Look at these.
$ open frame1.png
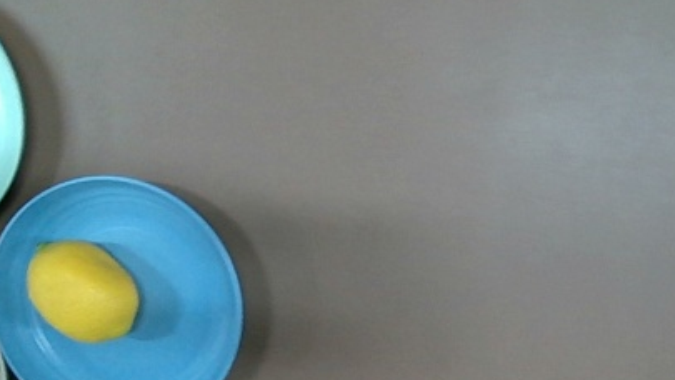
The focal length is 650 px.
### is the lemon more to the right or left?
left

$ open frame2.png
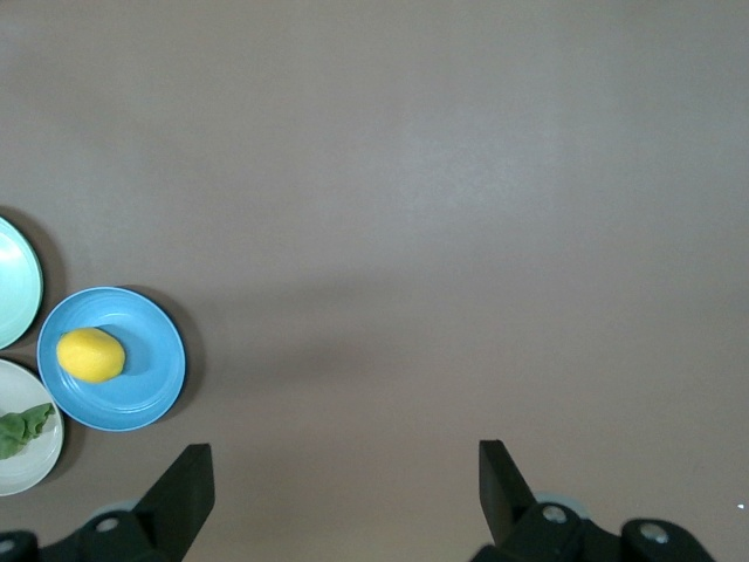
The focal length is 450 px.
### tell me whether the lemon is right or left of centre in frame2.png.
left

